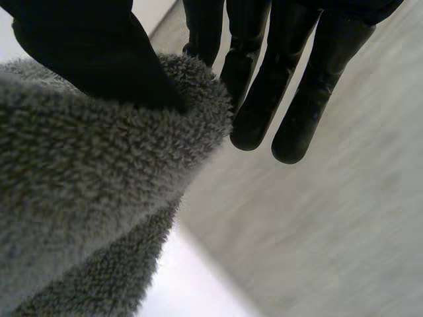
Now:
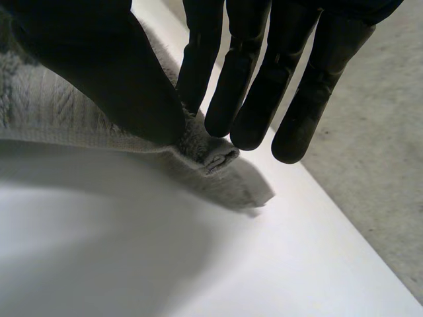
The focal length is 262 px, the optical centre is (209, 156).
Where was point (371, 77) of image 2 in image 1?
[317, 249]
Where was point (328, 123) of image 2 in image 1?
[288, 290]
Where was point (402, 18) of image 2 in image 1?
[330, 202]
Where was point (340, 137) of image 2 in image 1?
[300, 304]
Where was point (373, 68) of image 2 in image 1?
[317, 240]
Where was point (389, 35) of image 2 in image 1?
[324, 214]
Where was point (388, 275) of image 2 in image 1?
out of view
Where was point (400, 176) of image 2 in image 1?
out of view
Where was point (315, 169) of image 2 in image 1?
out of view
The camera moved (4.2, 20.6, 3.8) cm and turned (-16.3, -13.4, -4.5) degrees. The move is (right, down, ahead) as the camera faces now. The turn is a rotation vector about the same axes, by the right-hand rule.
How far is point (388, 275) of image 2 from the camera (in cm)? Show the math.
In image 1: out of view, so can't triangulate
Depth ≈ 42.3 cm
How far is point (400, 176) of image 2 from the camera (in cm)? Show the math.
In image 1: out of view, so can't triangulate
Depth ≈ 44.0 cm
